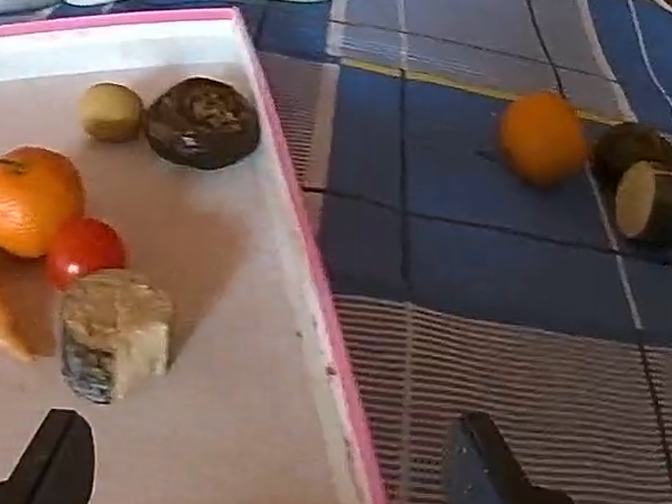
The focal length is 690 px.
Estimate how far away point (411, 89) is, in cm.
34.3
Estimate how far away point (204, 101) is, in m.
0.27
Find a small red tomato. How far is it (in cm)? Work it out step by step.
Location: (84, 250)
Edges: (45, 262), (120, 236)
Span in the image = sqrt((120 - 45)^2 + (262 - 236)^2) = 79 px
Actual span: about 2.6 cm
Distance from the camera = focal length * actual span / span in the image = 690 * 2.6 / 79 = 22.7 cm
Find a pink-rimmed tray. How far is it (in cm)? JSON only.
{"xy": [319, 313], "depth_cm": 19.6}
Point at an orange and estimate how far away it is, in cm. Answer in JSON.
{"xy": [28, 202], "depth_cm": 21.8}
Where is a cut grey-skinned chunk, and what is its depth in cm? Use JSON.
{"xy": [115, 336], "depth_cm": 18.7}
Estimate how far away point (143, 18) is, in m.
0.32
